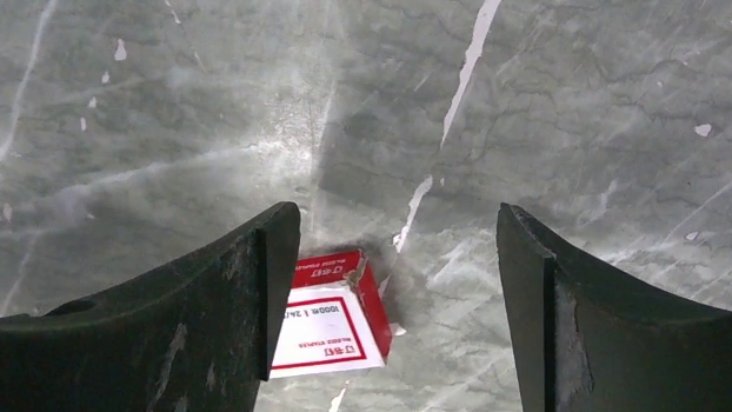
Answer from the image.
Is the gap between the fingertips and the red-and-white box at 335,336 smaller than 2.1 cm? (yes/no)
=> no
